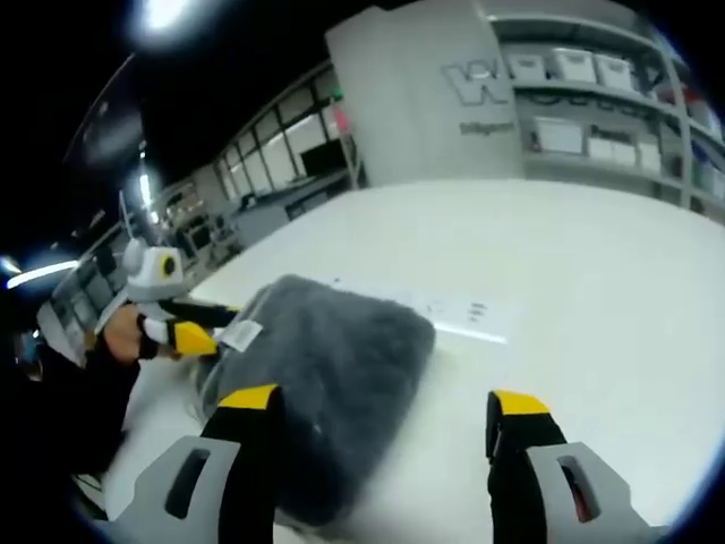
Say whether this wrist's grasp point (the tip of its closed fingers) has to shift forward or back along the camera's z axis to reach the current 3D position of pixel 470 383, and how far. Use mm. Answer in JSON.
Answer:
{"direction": "forward", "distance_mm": 37}

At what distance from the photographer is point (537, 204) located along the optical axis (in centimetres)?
41.4

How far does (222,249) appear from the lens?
3.368 meters

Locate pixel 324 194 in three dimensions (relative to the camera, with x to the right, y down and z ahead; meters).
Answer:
(-0.531, -0.909, 2.289)

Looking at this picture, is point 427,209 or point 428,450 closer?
point 428,450

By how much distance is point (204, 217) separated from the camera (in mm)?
3739

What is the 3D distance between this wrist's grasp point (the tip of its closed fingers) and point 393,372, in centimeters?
1.7

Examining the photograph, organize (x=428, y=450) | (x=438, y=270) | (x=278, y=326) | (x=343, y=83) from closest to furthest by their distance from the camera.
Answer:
(x=428, y=450)
(x=278, y=326)
(x=438, y=270)
(x=343, y=83)

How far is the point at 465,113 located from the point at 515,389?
2.442 meters

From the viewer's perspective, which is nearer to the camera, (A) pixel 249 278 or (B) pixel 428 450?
(B) pixel 428 450

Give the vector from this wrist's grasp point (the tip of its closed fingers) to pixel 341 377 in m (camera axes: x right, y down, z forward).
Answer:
(-0.033, 0.003, 0.014)

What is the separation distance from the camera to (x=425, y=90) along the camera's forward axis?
1.755 metres

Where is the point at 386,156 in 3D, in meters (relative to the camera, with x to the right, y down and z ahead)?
(0.109, -1.393, 2.384)

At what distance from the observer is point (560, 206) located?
15.09 inches

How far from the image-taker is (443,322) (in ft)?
0.750

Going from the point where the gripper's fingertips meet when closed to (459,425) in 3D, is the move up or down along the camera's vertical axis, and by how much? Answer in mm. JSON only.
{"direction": "down", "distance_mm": 43}

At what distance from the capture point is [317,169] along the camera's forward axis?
338.0 centimetres

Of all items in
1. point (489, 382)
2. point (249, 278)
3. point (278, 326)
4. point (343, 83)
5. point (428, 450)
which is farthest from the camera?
point (343, 83)

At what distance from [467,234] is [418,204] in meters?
0.243

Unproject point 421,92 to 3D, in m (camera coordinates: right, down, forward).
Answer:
(0.443, -1.887, 1.785)

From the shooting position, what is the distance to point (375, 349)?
15.5 centimetres

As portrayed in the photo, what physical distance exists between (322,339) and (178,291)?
0.233 meters

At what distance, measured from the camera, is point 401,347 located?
6.15 inches

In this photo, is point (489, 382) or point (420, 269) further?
point (420, 269)

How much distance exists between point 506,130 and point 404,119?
1031 mm

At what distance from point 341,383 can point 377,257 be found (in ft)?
0.877

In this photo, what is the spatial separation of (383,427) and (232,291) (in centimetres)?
45.2
